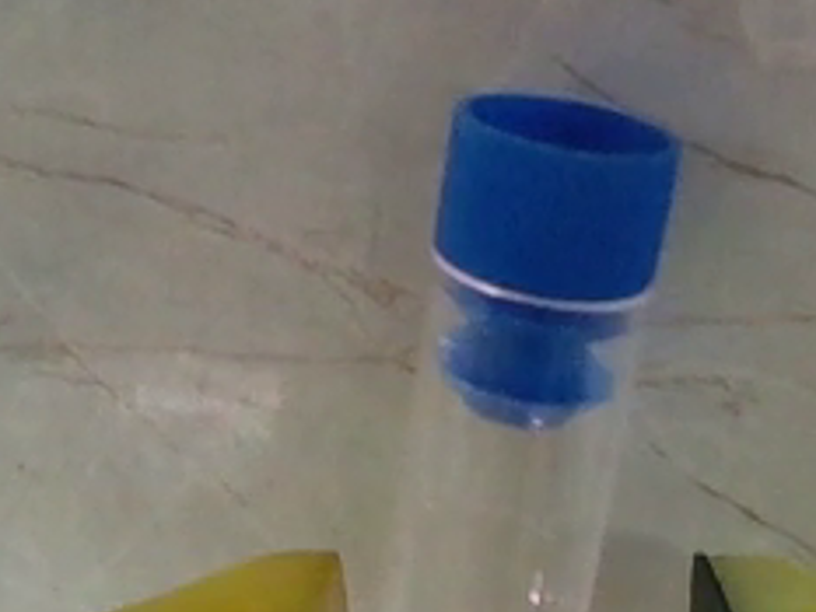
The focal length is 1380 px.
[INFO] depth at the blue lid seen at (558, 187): 9 centimeters
